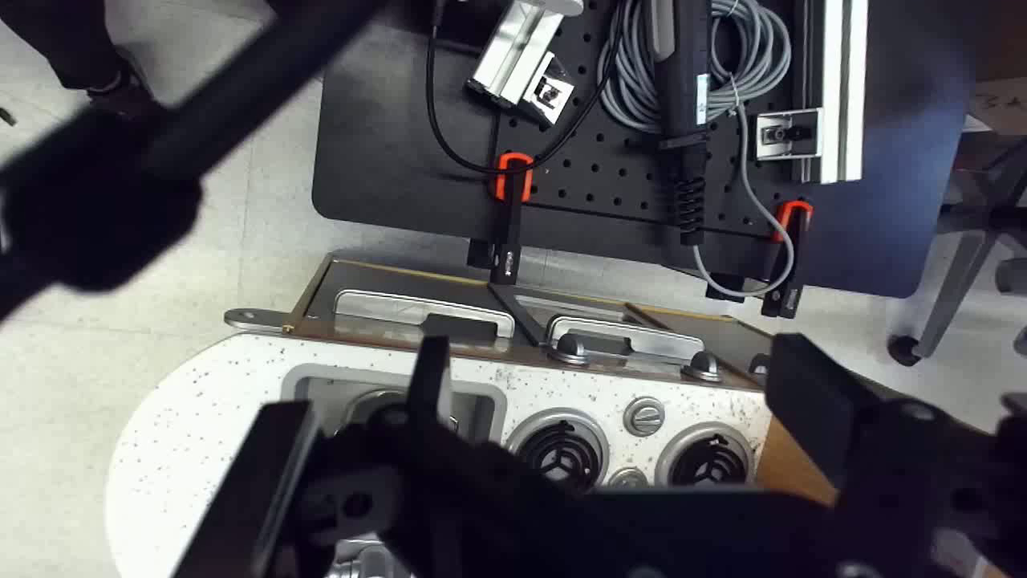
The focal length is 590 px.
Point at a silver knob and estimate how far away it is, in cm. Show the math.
Pixel: (643, 414)
Endpoints: (623, 416), (664, 416)
Apparent size = 664 - 623 = 41 px
True size ~ 5.3 cm
Distance = focal length * true size / apparent size = 590 * 5.3 / 41 = 76.3 cm
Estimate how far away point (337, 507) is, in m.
0.112
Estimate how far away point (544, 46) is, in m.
0.508
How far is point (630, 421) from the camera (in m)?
0.732
